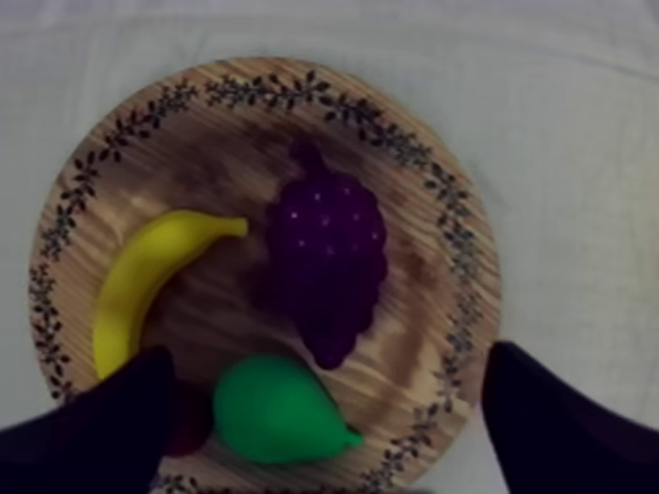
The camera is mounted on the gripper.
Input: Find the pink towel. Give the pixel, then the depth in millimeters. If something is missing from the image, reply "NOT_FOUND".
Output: NOT_FOUND
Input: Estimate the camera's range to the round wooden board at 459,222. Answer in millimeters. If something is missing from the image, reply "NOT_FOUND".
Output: 301 mm
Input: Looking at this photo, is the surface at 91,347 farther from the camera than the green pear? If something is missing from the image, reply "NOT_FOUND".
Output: Yes
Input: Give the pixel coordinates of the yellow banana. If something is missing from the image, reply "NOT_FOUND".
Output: 150,271
